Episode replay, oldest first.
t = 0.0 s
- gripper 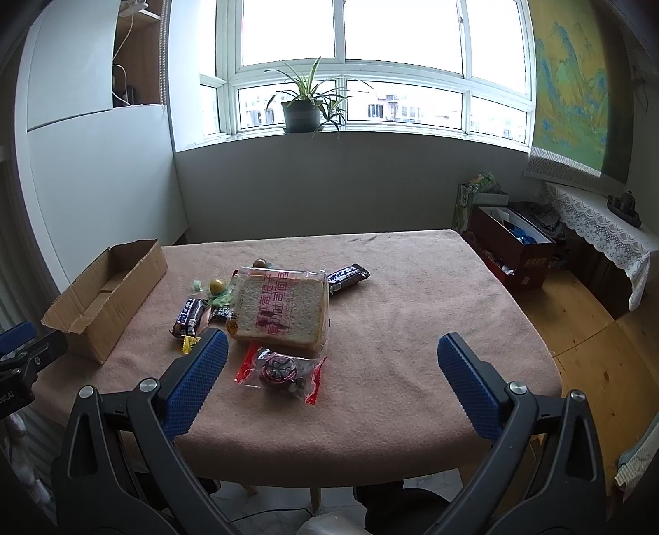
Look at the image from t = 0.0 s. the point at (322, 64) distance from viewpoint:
1204 millimeters
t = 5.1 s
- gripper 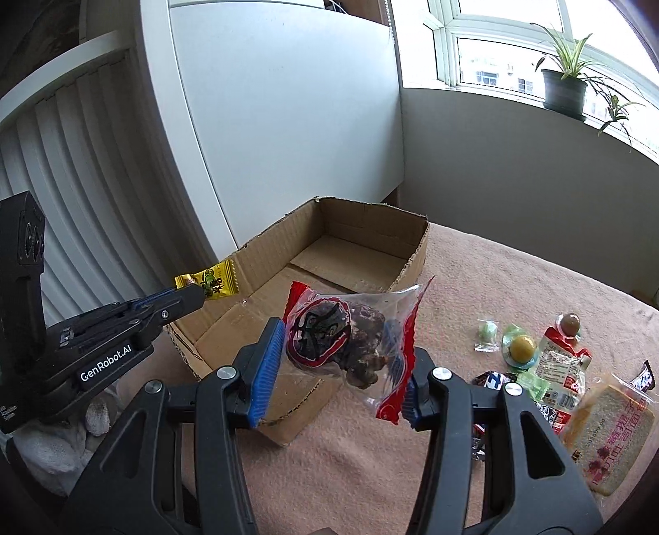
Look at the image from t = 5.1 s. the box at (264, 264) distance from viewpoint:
300 millimeters
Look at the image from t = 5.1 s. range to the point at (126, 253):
319 millimeters
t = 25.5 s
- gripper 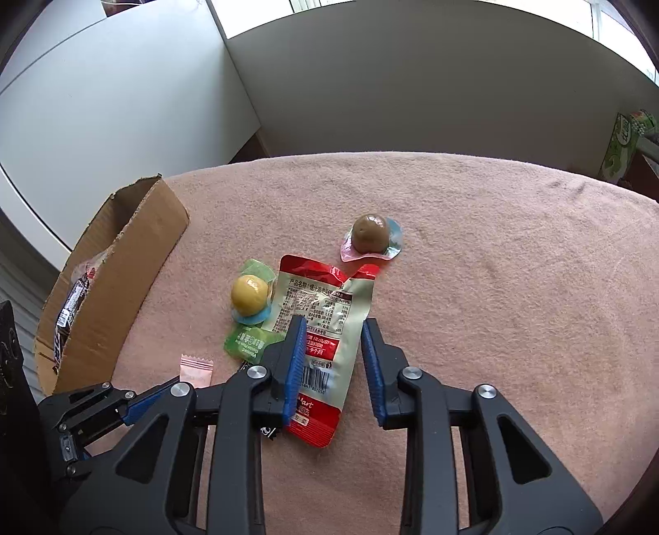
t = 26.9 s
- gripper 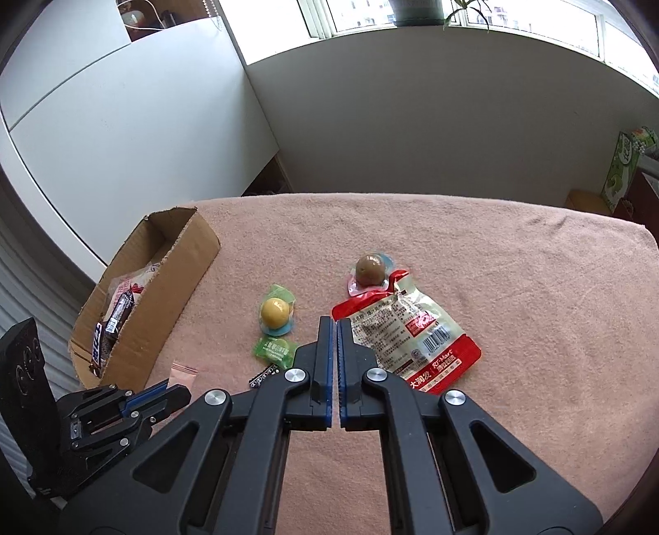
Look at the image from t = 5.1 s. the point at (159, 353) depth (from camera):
235 millimeters
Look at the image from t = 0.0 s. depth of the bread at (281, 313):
269 millimeters
